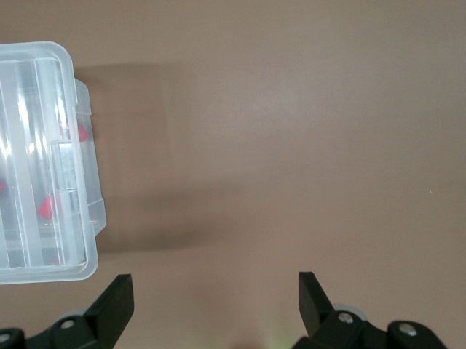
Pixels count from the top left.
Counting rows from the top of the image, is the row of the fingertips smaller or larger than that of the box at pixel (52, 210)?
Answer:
Larger.
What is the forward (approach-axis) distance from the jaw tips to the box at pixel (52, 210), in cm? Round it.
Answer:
Approximately 32 cm.
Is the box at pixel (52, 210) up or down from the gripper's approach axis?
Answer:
Down.
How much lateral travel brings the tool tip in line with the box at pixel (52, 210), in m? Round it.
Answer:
0.30 m to the left.
